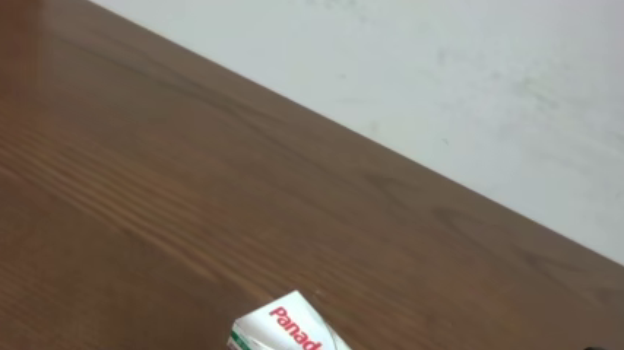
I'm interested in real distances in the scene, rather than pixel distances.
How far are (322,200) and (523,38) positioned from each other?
28.4 cm

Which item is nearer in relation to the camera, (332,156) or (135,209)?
(135,209)

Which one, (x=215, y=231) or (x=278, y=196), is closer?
(x=215, y=231)

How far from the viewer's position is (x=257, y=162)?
0.477m

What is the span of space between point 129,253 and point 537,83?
45.2cm

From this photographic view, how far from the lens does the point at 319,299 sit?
34.8 cm

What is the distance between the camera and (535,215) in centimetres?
58.1

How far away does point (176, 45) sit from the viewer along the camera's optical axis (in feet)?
2.151

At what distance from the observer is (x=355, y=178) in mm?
520

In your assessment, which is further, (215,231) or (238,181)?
(238,181)

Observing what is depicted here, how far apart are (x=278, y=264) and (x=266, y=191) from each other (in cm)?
9.5

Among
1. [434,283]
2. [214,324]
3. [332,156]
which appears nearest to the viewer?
[214,324]

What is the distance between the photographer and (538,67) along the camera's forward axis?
0.516 m

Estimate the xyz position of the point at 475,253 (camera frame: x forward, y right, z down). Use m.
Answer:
(0.476, 0.169, 0.081)

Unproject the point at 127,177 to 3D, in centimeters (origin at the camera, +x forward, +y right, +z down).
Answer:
(39.3, -14.9, 0.2)

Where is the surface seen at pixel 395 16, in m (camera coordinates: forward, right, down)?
(0.547, 0.095, -0.179)

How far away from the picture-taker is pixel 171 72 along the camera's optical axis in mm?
582

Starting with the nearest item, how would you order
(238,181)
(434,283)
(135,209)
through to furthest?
(135,209), (434,283), (238,181)

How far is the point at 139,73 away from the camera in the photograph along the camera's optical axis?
0.554m

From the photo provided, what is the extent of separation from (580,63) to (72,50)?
553 mm

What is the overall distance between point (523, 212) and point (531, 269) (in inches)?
4.65

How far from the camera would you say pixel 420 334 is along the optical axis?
35.1 cm

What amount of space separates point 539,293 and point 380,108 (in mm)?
284
